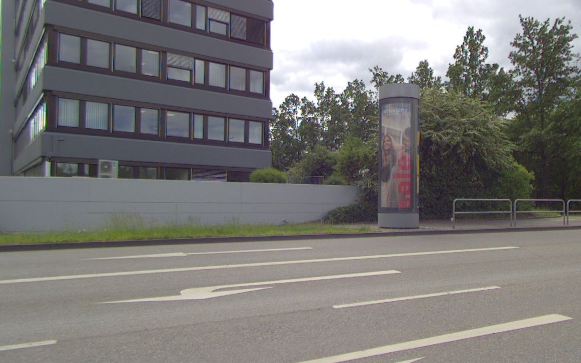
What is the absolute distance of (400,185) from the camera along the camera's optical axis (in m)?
15.7

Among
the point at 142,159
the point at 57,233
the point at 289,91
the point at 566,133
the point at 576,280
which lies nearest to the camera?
the point at 576,280

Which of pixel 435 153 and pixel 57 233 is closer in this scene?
pixel 57 233

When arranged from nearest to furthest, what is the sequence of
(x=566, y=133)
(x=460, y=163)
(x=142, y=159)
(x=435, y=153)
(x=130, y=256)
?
(x=130, y=256) → (x=435, y=153) → (x=460, y=163) → (x=142, y=159) → (x=566, y=133)

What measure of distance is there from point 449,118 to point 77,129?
768 inches

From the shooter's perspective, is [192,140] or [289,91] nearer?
[192,140]

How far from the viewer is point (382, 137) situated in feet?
52.7

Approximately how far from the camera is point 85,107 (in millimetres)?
27344

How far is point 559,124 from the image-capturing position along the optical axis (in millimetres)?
34443

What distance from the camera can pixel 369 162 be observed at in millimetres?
20947

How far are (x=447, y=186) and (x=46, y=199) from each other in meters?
16.1

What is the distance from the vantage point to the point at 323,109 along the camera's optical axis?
73.2 metres

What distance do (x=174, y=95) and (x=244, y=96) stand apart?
15.4 feet

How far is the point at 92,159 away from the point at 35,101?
18.3ft

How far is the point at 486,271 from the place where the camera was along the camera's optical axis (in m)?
7.70

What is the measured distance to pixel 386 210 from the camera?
15.9 metres

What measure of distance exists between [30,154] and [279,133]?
169 ft

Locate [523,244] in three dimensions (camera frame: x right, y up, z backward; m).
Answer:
(5.73, -1.50, -11.12)

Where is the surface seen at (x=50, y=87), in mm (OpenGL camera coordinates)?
(-12497, 4708, -26186)

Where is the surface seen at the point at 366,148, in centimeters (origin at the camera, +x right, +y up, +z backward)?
(337, 143, -2067)

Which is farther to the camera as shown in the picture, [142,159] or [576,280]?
[142,159]

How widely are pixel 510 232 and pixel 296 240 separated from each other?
22.9 feet

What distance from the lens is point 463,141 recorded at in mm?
20877
